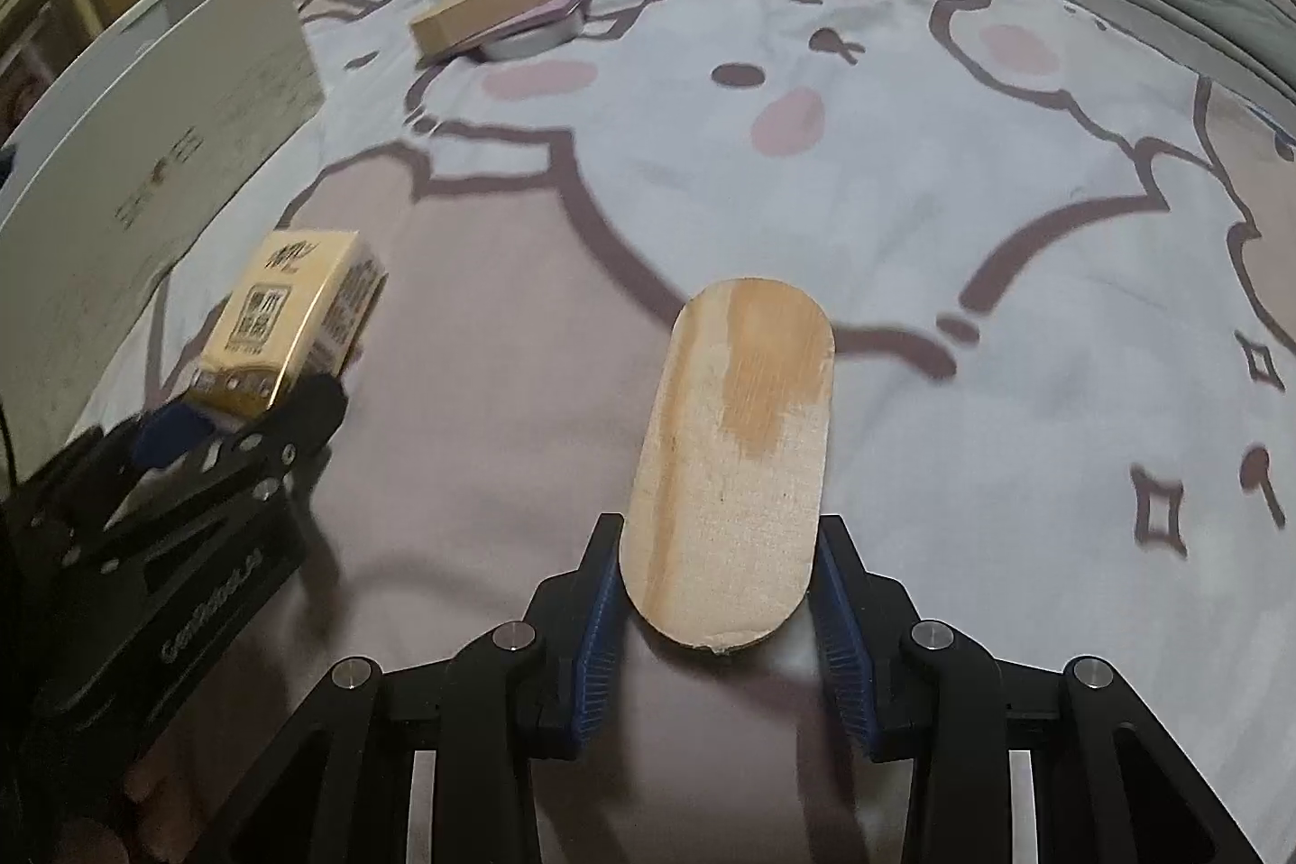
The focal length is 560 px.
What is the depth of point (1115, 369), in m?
0.147
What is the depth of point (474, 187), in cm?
18.7
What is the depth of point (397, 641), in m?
0.109
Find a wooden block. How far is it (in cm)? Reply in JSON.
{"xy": [719, 536], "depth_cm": 10.5}
